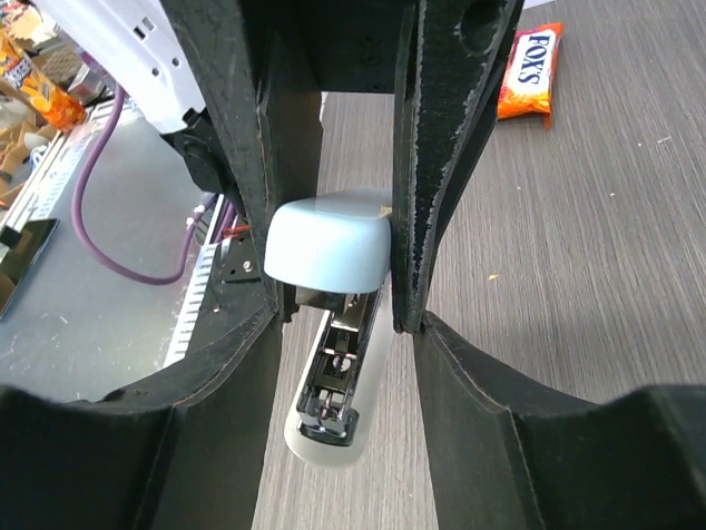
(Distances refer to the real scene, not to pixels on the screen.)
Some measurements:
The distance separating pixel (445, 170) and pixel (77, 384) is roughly 50.4 centimeters.
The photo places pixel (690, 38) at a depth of 39.6 centimeters.
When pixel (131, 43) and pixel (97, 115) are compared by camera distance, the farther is pixel (97, 115).
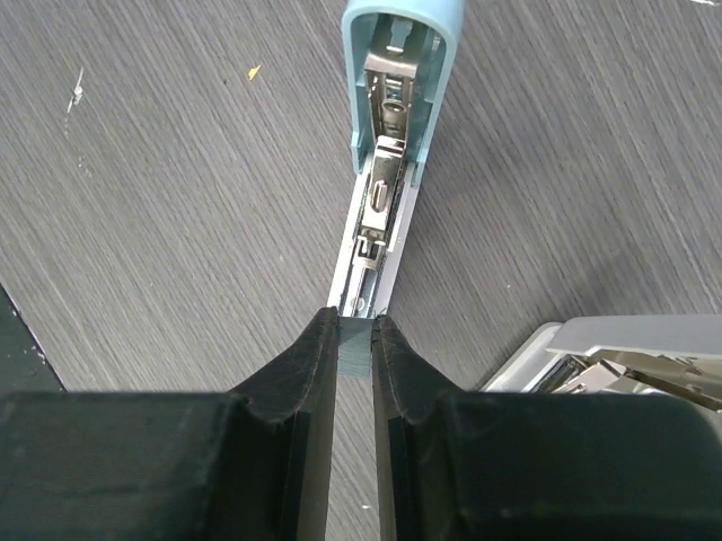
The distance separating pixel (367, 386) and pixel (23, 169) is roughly 22.0 centimeters.
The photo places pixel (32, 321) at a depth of 25.2 centimeters.
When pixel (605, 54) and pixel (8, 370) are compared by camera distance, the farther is pixel (8, 370).
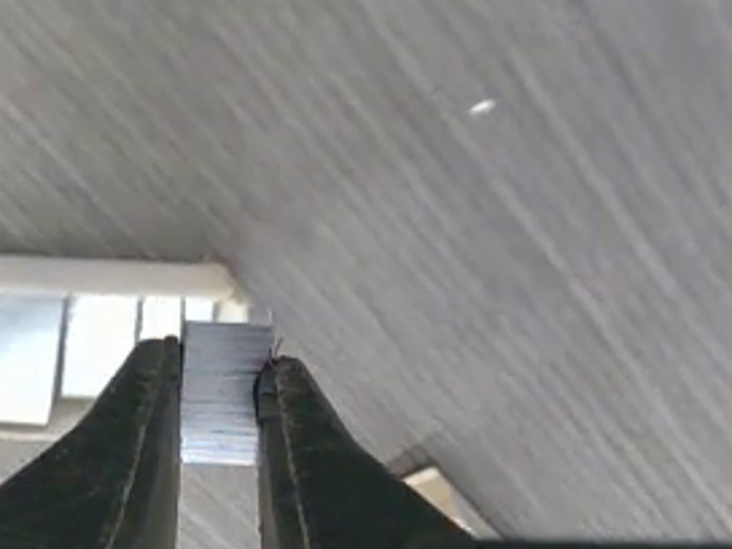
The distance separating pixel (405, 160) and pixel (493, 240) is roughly 2.4 centimeters.
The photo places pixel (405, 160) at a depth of 18.0 centimeters.
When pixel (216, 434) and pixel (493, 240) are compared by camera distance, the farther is pixel (493, 240).
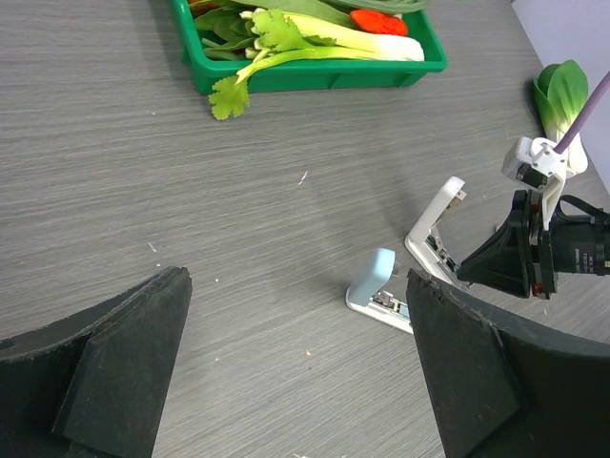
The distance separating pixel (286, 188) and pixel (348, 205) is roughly 8.2 centimeters.
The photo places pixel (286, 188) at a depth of 42.9 centimeters.
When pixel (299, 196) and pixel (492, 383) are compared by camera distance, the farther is pixel (299, 196).
